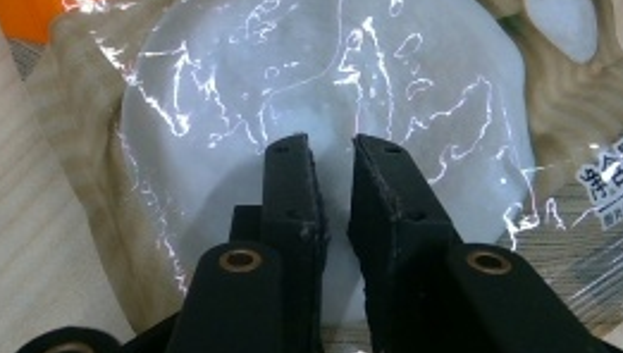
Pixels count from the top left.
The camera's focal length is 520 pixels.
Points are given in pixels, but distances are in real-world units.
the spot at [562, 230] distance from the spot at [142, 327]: 8 cm
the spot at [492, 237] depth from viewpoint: 10 cm
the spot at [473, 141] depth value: 10 cm
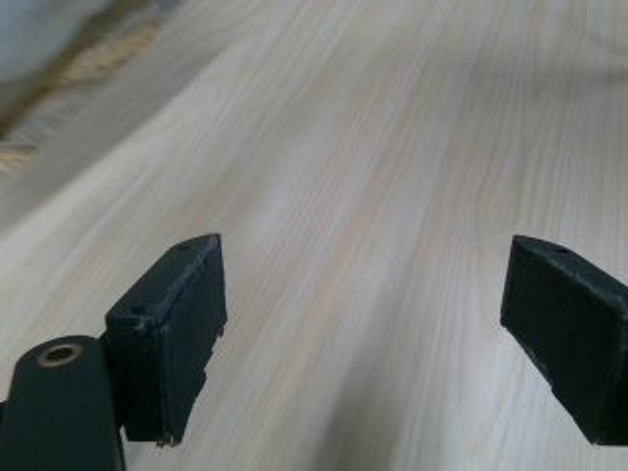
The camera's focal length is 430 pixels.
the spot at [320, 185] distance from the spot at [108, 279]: 9 cm
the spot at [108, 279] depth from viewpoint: 16 cm
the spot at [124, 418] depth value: 7 cm
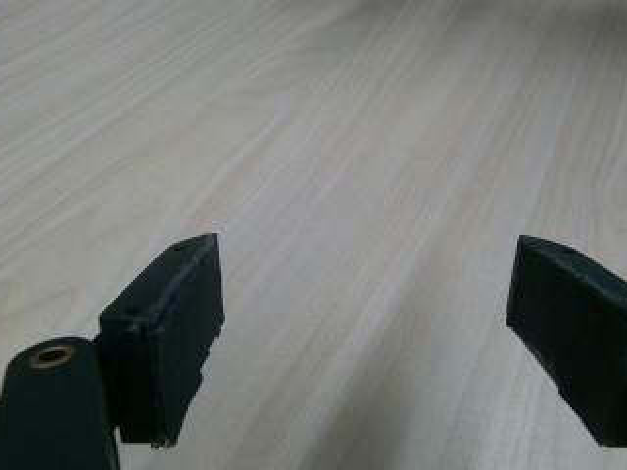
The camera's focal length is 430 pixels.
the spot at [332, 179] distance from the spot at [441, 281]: 6 cm
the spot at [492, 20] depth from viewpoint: 26 cm
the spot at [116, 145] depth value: 19 cm
